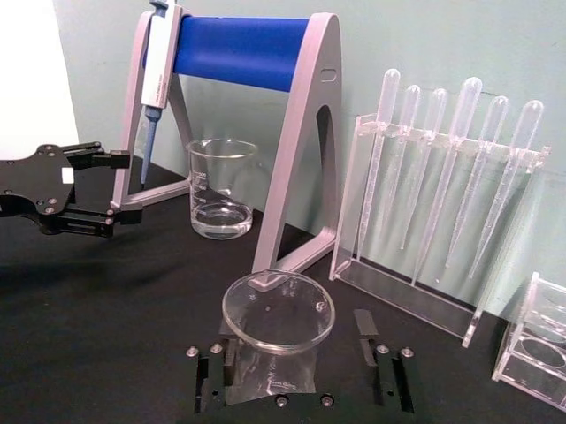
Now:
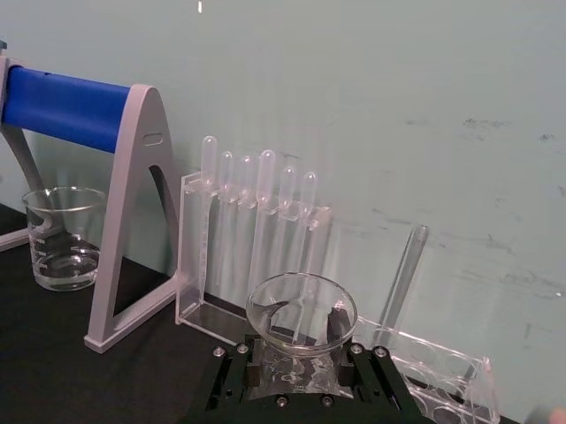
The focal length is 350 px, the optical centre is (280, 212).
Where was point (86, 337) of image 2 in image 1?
[250, 278]
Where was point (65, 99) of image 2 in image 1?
[236, 40]
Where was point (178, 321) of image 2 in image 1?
[332, 277]
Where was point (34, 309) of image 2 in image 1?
[196, 252]
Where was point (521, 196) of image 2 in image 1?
out of view
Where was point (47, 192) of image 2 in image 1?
[203, 143]
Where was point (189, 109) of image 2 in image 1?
[355, 48]
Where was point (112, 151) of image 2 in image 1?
[286, 89]
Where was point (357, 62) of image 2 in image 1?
out of view
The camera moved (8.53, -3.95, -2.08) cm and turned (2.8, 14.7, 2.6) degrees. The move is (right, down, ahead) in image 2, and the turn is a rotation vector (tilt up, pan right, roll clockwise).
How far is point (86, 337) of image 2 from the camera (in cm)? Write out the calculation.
In image 1: (250, 278)
Lens distortion: small
With the camera's turn undone = (250, 278) rotated by (-2.8, -14.7, -2.6) degrees = (158, 304)
Parallax in x = 158 - 86 = 72 px
Pixels from centre = 158 - 280 = -122 px
Depth = (focal length * move right - pixels from centre * move ahead) / parallax = (350 * 8.53 - (-122) * (-2.08)) / 72 = (2985.5 - 253.76) / 72 = 2731.74 / 72 = 37.9 cm
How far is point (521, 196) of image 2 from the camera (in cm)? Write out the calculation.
In image 1: out of view, so can't triangulate
Estimated depth ≈ 30.1 cm
